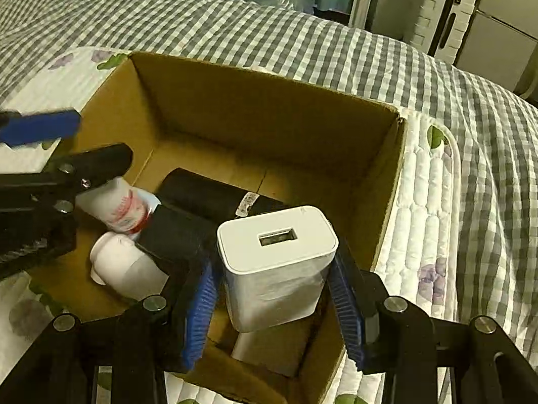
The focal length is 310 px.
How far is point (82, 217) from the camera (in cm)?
22.6
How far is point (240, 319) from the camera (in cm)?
11.5
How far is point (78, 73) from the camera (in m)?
0.349
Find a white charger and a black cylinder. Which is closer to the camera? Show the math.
White charger: pixel (275, 254), depth ≈ 9.9 cm
Black cylinder: pixel (220, 198), depth ≈ 25.3 cm
Depths: 9.9 < 25.3
Closer to the camera: white charger
